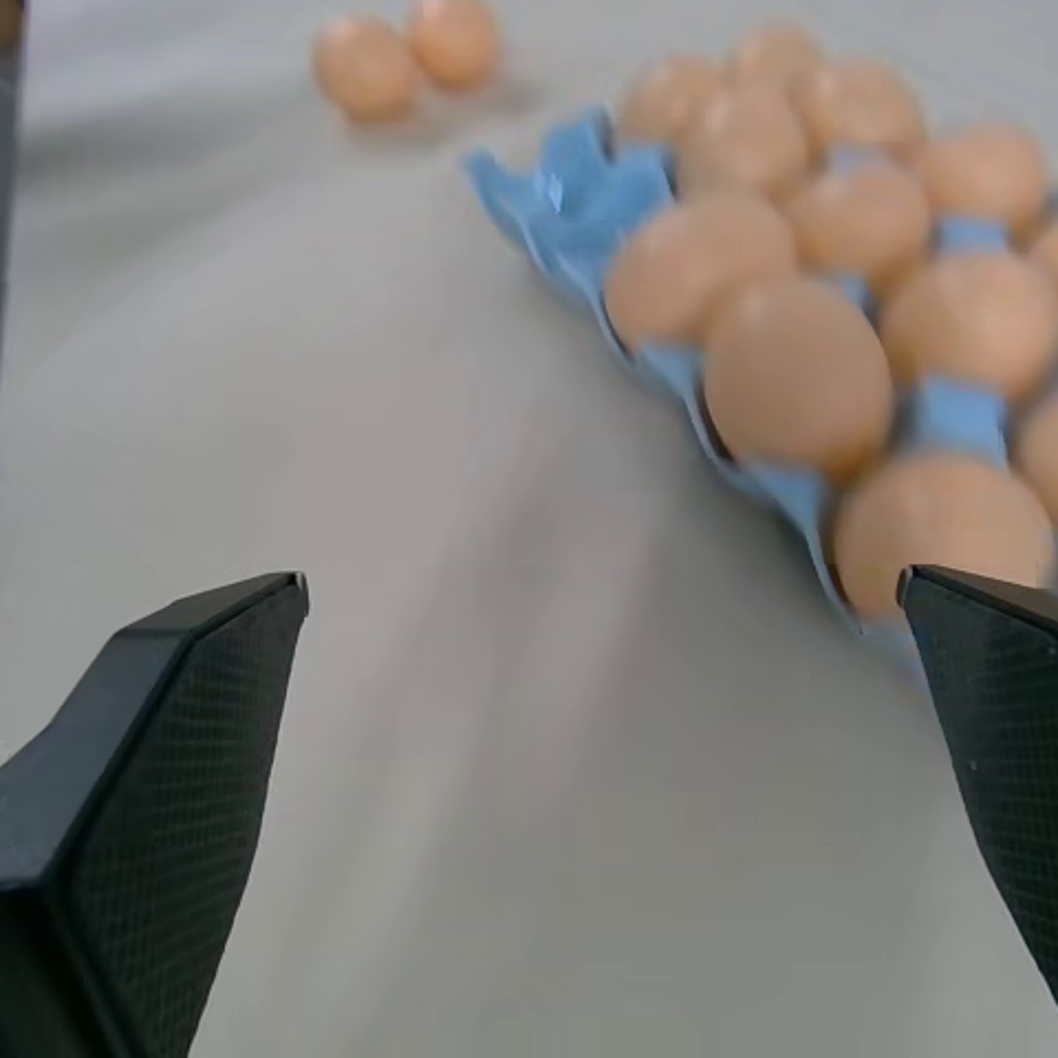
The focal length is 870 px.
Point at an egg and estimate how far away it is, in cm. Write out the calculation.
Position in the image: (933, 508)
Opposite edges: (834, 556), (1039, 504)
Size in pixels = sqrt((1039 - 834)**2 + (556 - 504)**2) = 211 px
Real size ~ 4.0 cm
Distance from the camera = focal length * real size / size in pixels = 870 * 4.0 / 211 = 16.5 cm
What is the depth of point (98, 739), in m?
0.062
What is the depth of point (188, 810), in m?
0.069
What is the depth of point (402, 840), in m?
0.175
